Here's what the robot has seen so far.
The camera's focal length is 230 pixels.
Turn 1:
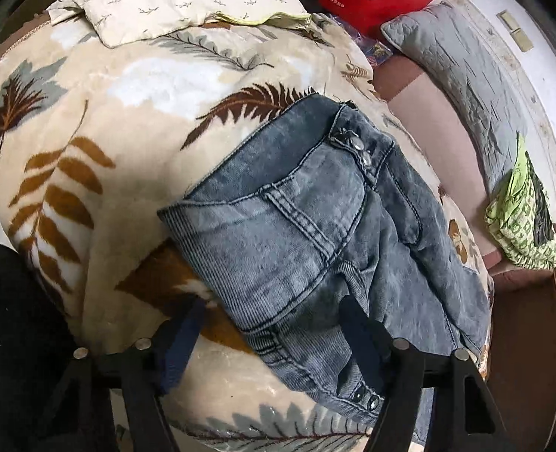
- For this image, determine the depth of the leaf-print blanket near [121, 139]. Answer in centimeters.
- 11.0 centimeters
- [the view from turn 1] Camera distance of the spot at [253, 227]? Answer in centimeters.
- 11.9 centimeters
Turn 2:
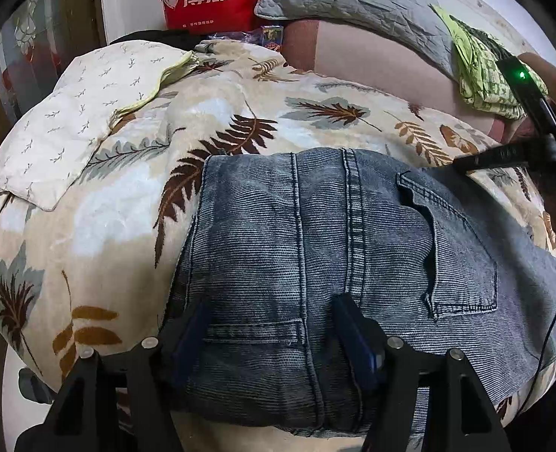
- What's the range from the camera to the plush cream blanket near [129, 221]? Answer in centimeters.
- 14.8 centimeters
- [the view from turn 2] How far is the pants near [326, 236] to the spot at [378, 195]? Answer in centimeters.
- 4.8 centimeters
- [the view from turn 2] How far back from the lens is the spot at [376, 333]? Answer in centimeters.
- 7.6 centimeters
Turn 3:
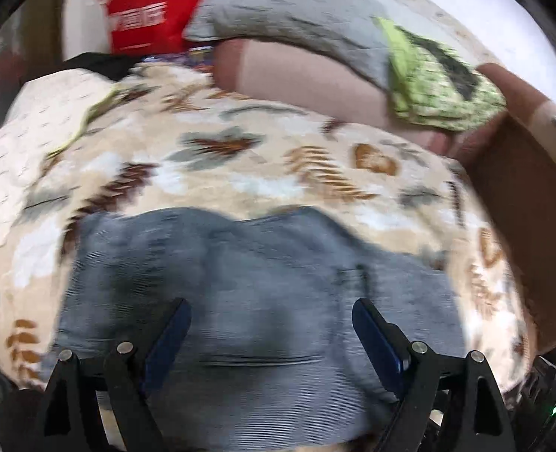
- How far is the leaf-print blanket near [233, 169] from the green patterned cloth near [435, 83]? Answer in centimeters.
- 59.4 centimeters
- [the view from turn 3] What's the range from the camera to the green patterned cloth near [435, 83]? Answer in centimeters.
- 42.3 centimeters
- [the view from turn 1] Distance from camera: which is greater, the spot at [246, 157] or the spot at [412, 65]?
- the spot at [412, 65]
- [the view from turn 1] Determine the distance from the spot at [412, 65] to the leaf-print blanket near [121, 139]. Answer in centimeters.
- 70.0 centimeters
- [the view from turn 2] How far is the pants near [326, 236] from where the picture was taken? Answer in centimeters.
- 12.1 centimeters
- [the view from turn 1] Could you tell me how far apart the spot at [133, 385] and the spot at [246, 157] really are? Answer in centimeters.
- 14.4 centimeters
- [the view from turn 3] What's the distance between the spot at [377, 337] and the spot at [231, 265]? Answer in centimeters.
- 14.4 centimeters
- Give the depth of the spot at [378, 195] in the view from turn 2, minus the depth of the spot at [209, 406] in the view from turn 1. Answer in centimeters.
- 4.0 centimeters
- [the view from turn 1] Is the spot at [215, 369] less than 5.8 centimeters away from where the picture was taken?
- no
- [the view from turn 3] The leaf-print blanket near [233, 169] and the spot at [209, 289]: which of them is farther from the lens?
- the leaf-print blanket near [233, 169]
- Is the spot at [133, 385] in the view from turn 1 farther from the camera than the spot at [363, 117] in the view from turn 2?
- no
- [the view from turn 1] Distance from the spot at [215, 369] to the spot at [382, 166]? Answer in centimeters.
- 22.3 centimeters
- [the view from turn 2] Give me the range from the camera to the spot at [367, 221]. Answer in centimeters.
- 12.4 centimeters
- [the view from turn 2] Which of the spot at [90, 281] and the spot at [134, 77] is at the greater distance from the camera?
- the spot at [134, 77]
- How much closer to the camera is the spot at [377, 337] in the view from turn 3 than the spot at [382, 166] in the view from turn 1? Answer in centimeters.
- 13.1 centimeters
